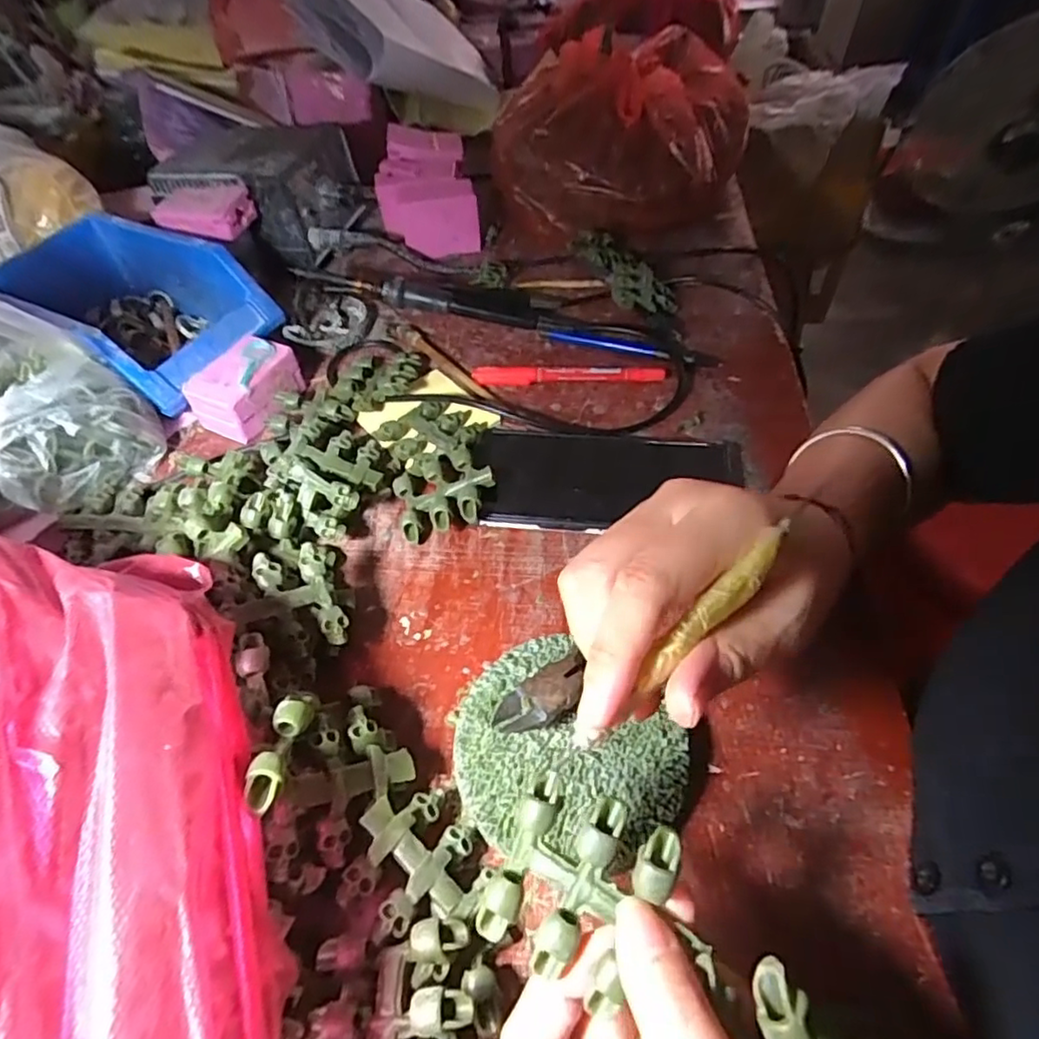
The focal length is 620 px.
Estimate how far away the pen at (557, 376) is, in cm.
46.2
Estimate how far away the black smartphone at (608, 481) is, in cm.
39.3
